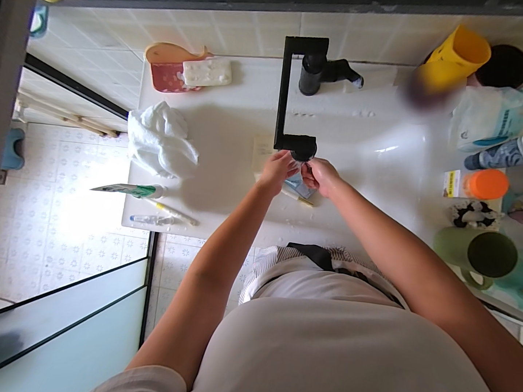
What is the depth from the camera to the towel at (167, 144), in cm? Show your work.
Edge pixels: (163, 101), (164, 177)
Physical size across the view ≈ 19.4 cm
Size in pixels = √((164 − 163)² + (177 − 101)²) = 76 px
Focal length ≈ 230 px
Depth = focal length × physical size ÷ size in pixels = 230 × 19.4 ÷ 76 = 58.7 cm
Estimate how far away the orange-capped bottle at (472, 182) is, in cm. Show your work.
Edge pixels: (443, 184), (508, 184)
Physical size across the view ≈ 13.5 cm
Size in pixels = 508 − 443 = 65 px
Depth = focal length × physical size ÷ size in pixels = 230 × 13.5 ÷ 65 = 47.8 cm
